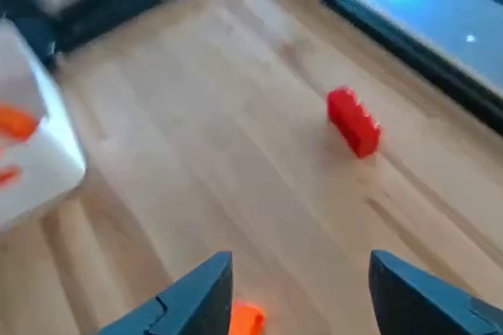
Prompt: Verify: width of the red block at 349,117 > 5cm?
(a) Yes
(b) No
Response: b

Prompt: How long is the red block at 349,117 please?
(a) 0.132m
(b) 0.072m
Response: b

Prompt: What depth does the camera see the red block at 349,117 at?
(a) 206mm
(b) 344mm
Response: b

